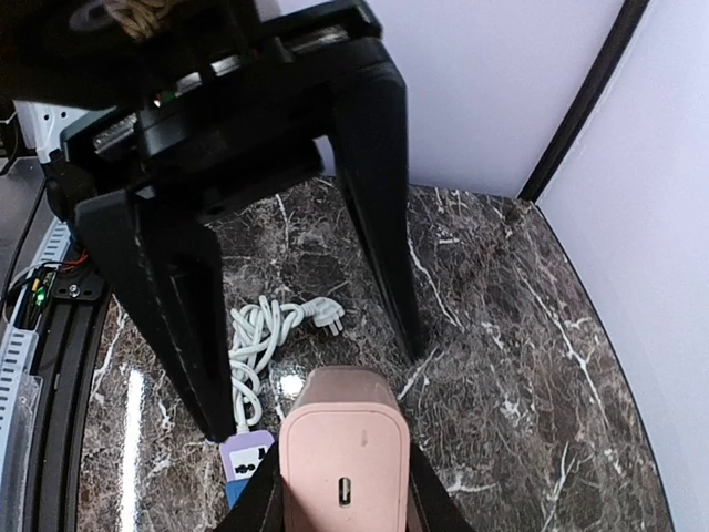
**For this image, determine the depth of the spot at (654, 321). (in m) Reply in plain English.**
The spot at (654, 321) sits about 0.444m away.

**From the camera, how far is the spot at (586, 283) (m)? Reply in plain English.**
0.590m, roughly.

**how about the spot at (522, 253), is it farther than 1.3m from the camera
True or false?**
false

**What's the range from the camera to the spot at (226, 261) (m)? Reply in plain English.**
Close to 0.451m.

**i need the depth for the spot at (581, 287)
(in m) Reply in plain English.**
Close to 0.568m.

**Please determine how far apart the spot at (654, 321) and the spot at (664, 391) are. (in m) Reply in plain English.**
Around 0.110m.

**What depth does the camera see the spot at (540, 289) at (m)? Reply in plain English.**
Somewhere near 0.539m.

